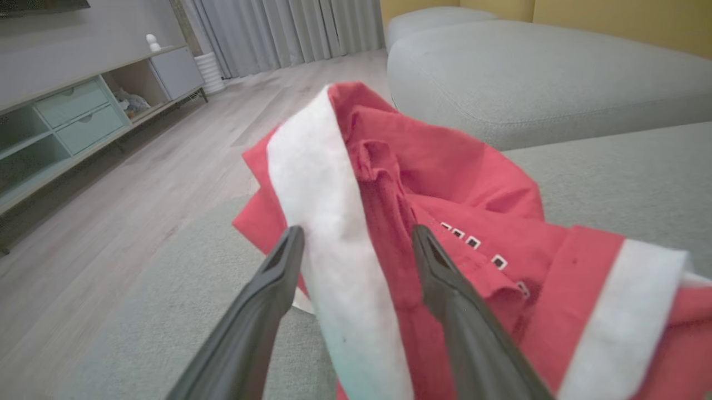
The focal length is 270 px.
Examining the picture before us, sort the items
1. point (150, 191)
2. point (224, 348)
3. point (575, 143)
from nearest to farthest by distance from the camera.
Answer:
point (224, 348) < point (575, 143) < point (150, 191)

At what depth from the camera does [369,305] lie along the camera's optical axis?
85 mm

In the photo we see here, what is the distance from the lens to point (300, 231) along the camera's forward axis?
0.10 metres

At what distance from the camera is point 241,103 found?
7.289 feet

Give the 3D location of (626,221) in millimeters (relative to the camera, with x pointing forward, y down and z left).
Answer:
(186, 7, -193)

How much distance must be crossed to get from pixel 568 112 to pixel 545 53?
0.828 ft

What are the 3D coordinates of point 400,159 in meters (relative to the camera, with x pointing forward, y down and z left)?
(0.139, -0.027, -0.023)

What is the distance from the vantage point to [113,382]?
182 millimetres

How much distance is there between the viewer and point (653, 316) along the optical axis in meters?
0.07

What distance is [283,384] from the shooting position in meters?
0.15

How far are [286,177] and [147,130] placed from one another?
2744mm

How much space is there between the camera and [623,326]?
0.08 meters

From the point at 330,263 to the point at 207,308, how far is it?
0.574 feet

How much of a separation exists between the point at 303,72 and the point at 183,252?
2904mm

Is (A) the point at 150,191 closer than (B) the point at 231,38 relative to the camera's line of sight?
Yes

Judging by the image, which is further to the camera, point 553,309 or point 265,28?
point 265,28

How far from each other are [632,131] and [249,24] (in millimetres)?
3590

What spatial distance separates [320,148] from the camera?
4.00 inches

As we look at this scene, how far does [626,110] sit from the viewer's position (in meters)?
0.42

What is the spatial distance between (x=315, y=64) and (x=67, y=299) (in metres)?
2.93

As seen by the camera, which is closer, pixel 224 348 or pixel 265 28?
pixel 224 348

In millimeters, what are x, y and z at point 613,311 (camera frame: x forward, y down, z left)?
(79, 30, -78)

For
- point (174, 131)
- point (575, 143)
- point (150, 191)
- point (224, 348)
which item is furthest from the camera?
point (174, 131)
